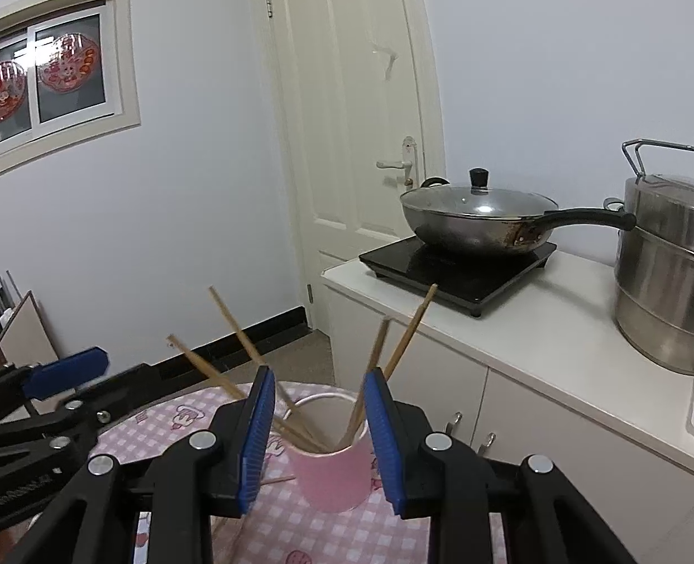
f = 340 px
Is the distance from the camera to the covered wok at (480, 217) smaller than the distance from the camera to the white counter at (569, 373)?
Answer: no
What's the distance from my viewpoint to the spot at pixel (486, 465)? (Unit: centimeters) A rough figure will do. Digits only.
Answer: 7
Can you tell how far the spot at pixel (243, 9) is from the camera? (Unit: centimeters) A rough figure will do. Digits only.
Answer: 130
